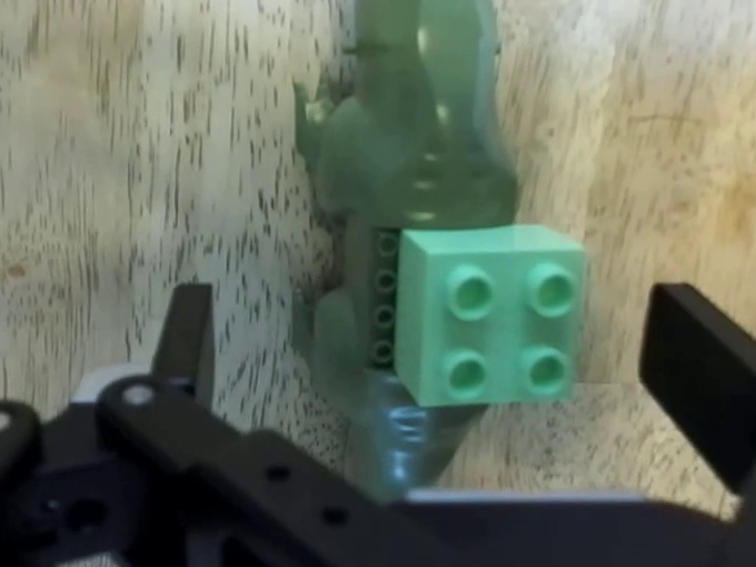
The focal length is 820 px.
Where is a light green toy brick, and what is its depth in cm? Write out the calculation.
Location: (498, 318)
Edges: (395, 320), (583, 311)
Apparent size = sqrt((583 - 395)^2 + (320 - 311)^2) = 188 px
Actual size: about 3.6 cm
Depth = focal length * actual size / apparent size = 820 * 3.6 / 188 = 15.7 cm
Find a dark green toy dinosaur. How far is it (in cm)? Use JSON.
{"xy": [430, 96], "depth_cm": 16.6}
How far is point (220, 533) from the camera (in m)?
0.093
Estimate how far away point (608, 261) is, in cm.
23.9
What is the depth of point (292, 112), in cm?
21.4
